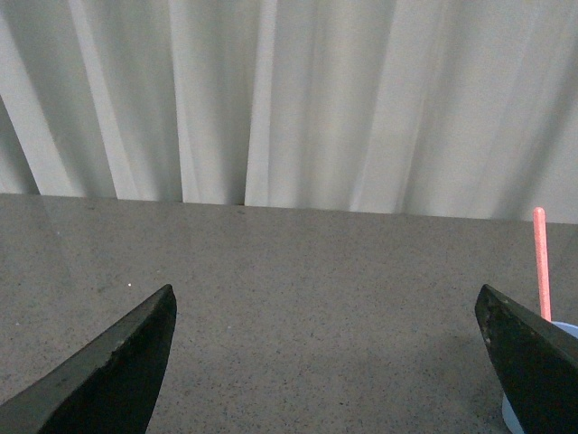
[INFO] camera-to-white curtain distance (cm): 57.2
